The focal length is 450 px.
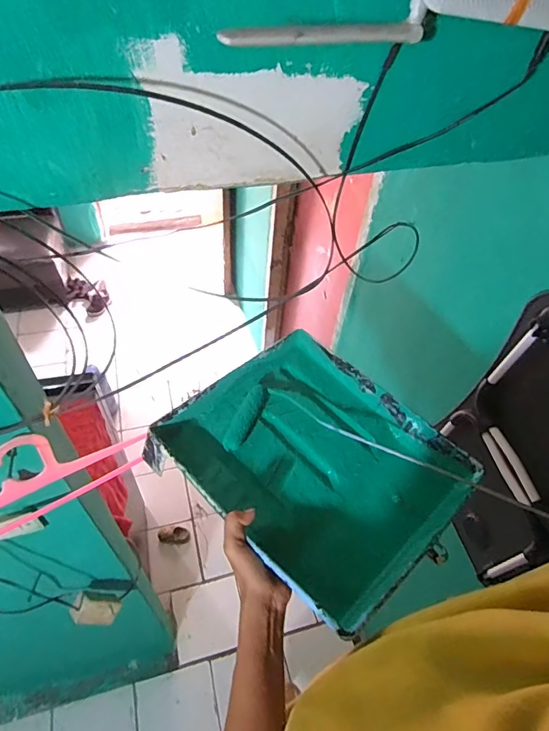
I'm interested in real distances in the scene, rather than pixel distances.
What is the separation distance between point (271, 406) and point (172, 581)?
6.106 ft

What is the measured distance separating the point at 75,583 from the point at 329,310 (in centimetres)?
134.5

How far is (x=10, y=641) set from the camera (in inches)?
72.83

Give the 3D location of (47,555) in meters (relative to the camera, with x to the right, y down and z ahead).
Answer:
(-0.481, 0.403, 0.955)

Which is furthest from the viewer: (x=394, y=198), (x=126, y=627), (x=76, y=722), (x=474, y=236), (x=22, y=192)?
(x=126, y=627)

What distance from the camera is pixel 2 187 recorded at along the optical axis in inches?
14.35

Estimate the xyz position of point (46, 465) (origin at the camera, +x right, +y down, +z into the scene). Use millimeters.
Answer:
(-335, 147, 663)

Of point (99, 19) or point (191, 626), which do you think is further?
point (191, 626)

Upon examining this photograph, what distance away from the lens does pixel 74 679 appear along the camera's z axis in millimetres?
1870

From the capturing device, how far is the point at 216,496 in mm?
569

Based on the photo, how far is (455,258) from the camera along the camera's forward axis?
0.944 meters

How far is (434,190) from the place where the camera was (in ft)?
3.217

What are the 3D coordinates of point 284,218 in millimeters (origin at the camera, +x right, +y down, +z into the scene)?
(49, -723, 2209)

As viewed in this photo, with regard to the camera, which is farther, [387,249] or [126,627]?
[126,627]

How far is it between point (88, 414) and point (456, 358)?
1.068 metres

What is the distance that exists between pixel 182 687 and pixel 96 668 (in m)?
0.371

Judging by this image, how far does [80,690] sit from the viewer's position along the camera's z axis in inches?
73.22

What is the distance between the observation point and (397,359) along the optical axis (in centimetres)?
129.1

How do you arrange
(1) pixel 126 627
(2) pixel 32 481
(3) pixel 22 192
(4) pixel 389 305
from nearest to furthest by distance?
1. (3) pixel 22 192
2. (2) pixel 32 481
3. (4) pixel 389 305
4. (1) pixel 126 627

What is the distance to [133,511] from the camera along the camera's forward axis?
2279mm

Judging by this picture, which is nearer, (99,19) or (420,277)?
(99,19)

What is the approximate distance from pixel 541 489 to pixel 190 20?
2.714ft

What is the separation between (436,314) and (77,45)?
0.911 metres
